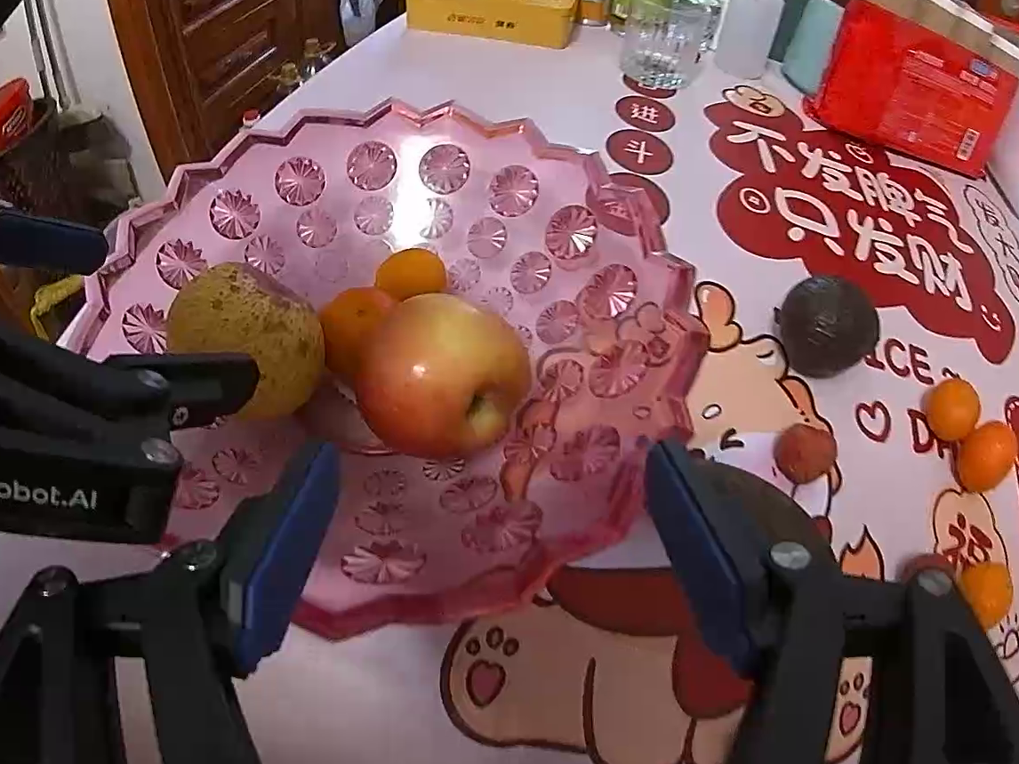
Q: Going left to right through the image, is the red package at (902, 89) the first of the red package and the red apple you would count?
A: no
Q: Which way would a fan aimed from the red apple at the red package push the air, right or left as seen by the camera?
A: right
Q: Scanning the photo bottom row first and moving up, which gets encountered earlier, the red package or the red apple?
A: the red apple
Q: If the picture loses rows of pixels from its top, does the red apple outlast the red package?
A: yes
